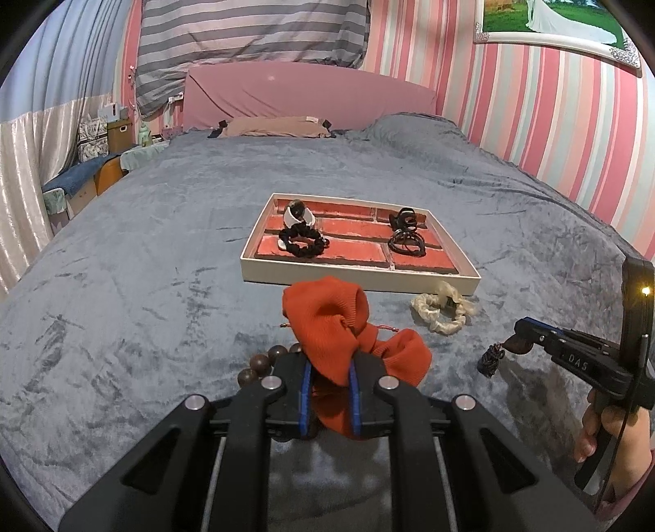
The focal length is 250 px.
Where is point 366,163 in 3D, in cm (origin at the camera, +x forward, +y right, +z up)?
(94.0, 15.1, 42.0)

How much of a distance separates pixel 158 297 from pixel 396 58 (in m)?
2.292

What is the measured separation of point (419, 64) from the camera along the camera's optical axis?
1.542 meters

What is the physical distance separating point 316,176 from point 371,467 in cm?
69.8

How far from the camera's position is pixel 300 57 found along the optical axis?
4.548 feet

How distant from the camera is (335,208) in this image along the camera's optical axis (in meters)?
0.505

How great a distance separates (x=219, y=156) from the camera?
0.830 metres

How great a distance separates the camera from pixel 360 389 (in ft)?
0.242

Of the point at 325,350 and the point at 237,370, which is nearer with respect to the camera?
the point at 325,350

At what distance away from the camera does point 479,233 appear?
0.533 meters

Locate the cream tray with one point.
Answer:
(360,280)

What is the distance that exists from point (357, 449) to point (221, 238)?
0.356 metres

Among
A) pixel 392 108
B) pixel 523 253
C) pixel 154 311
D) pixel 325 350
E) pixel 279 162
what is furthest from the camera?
pixel 392 108

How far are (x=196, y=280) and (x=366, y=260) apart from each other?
0.246 metres

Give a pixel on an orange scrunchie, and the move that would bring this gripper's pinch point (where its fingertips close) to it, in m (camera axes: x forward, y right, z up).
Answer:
(328, 323), offset (-0.035, 0.000, 0.014)

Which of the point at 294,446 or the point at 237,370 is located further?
the point at 237,370

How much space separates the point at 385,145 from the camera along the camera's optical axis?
4.447 feet

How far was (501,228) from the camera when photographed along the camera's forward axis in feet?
1.803

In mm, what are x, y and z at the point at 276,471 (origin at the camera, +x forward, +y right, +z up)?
(141, -39, -152)
